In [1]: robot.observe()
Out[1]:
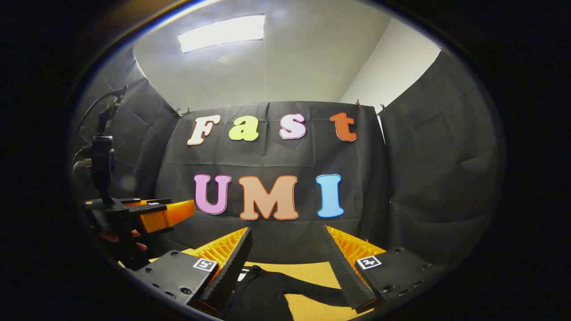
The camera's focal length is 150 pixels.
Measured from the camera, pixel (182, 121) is 1183 mm away.
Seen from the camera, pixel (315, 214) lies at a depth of 832 mm.
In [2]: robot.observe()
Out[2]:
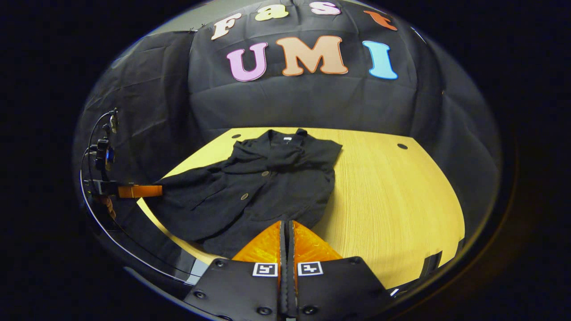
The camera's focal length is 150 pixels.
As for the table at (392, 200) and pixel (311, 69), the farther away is pixel (311, 69).
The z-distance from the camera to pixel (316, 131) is 727 mm.
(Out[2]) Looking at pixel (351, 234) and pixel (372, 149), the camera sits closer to pixel (351, 234).
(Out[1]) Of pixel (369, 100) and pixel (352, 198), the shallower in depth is pixel (352, 198).
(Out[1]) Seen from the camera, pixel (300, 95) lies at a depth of 2479 mm.
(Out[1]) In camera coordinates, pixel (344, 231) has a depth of 784 mm.
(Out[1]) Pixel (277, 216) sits 843 mm from the camera.
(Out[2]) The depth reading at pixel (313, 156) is 489 mm.
